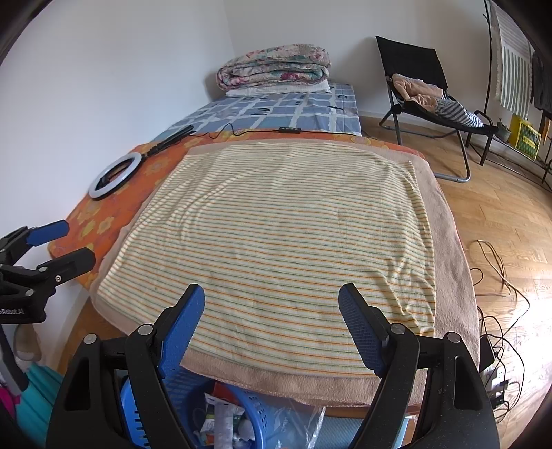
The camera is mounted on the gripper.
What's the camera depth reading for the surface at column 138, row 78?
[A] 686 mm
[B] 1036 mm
[A]
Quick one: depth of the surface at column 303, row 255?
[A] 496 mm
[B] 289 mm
[B]
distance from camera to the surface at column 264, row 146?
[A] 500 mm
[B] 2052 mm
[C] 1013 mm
[A]
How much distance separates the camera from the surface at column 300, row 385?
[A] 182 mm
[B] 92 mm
[A]
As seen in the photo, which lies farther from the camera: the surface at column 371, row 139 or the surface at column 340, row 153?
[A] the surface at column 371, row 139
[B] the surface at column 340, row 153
[A]
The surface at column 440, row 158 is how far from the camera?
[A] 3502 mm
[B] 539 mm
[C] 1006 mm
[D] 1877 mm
[C]
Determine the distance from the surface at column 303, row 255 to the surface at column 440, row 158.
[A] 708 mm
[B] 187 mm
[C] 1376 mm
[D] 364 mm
[C]
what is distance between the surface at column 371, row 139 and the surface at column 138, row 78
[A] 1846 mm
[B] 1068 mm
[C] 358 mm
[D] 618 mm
[B]
